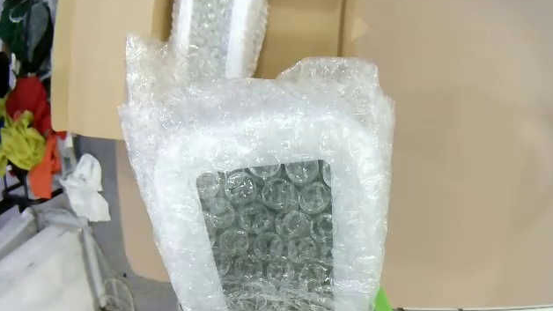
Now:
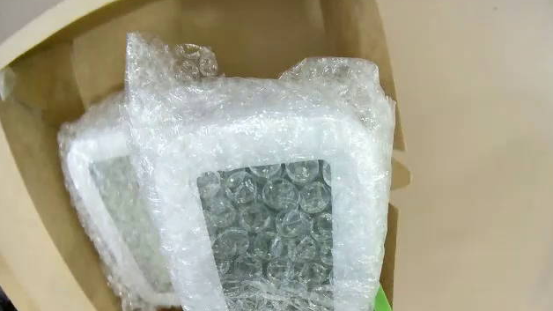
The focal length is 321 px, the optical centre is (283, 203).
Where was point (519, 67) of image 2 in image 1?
[469, 34]
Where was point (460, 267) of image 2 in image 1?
[411, 178]
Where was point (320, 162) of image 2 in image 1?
moved
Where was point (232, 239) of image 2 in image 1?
moved
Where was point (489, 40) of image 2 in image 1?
[447, 11]
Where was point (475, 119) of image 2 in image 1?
[430, 56]
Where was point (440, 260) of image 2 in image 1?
[394, 162]
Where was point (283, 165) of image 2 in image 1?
moved
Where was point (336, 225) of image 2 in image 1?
moved
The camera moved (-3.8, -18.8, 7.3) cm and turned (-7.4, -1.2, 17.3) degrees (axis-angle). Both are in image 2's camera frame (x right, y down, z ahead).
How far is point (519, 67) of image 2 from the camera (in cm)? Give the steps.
Match in image 1: (469, 34)
Lens distortion: too large to triangulate
Depth: about 19.4 cm
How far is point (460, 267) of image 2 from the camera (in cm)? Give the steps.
Match in image 1: (411, 178)
Lens distortion: too large to triangulate
Depth: about 28.7 cm
